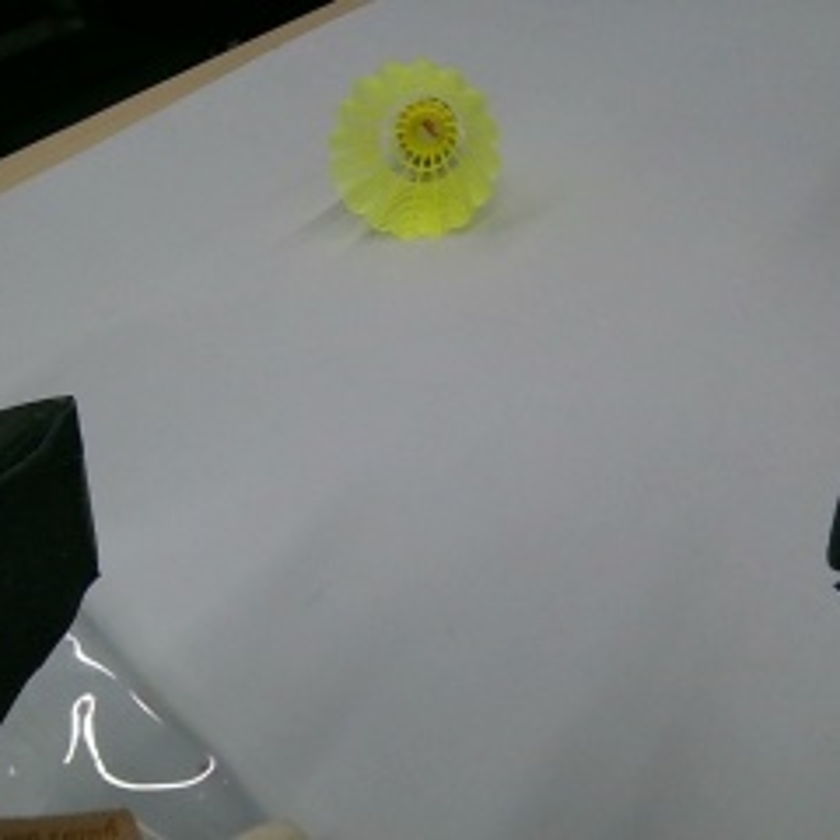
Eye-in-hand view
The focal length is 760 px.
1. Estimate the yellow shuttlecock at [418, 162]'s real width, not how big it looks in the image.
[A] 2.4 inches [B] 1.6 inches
[A] 2.4 inches
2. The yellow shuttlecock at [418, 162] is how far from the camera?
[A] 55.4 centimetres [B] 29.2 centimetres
[B] 29.2 centimetres
